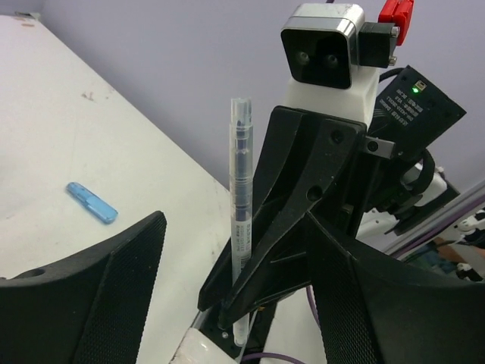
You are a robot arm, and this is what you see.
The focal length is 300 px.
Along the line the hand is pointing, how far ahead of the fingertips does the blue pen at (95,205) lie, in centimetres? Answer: Approx. 19.4 cm.
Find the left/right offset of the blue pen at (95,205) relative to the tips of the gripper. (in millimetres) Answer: Estimate: 221 mm left.
